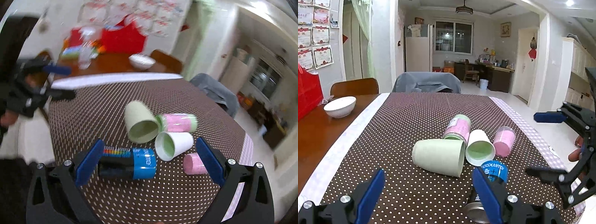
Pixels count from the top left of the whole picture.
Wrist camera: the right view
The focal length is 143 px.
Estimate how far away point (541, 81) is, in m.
2.223
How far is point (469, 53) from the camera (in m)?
4.374
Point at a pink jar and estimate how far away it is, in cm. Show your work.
Position in the image: (458, 127)
Opposite edges: (447, 124), (470, 130)
Size in pixels = √((470 - 447)² + (130 - 124)²) = 24 px
Physical size ≈ 6.7 cm
Distance = focal length · physical size / size in pixels = 143 · 6.7 / 24 = 39.9 cm
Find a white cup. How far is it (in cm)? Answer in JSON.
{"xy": [480, 147], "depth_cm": 32.8}
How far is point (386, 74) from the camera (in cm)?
224.1
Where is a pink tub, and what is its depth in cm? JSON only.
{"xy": [504, 141], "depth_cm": 33.5}
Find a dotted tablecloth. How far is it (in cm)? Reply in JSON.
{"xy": [403, 209], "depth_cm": 23.5}
